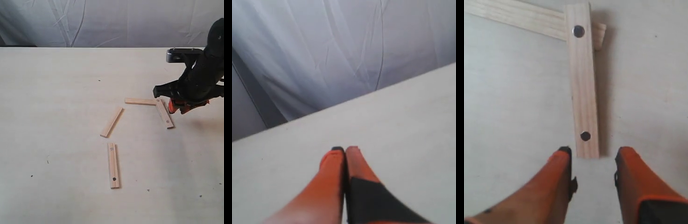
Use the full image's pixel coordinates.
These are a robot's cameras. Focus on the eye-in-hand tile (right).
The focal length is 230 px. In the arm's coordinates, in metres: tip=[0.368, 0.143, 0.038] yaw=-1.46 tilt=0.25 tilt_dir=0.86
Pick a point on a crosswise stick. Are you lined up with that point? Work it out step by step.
Crosswise stick: at (513, 17)
Where the gripper would land: (607, 132)
Offset right in the image ≈ -0.069 m
Offset up in the image ≈ 0.082 m
Image right, in the arm's axes = (cos(yaw), sin(yaw)) = (cos(-1.46), sin(-1.46)) = (0.111, -0.994)
Image up, in the arm's axes = (-sin(yaw), cos(yaw)) = (0.994, 0.111)
Move = offset right × image right + offset up × image up = -0.069 × (0.111, -0.994) + 0.082 × (0.994, 0.111) = (0.074, 0.078) m
Goal = tip + move = (0.368, 0.143) + (0.074, 0.078) = (0.442, 0.221) m
Distance to move = √(0.074² + 0.078²) = 0.108 m
Lined up (within 0.02 m)? 0.108 ≥ 0.02, so no
